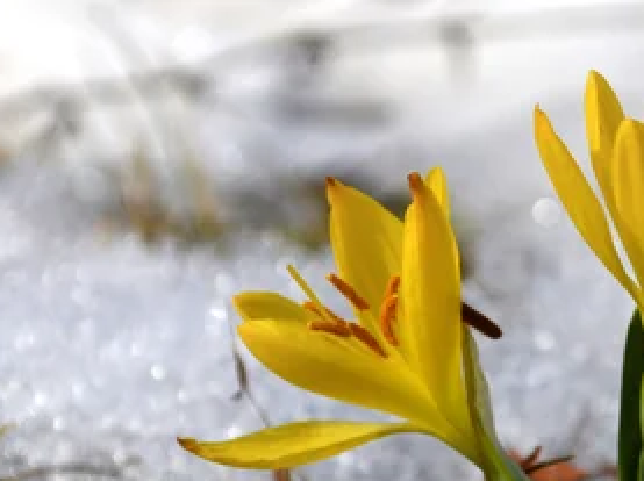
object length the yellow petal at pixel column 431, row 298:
4.6 centimetres
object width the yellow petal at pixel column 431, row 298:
1.2 centimetres
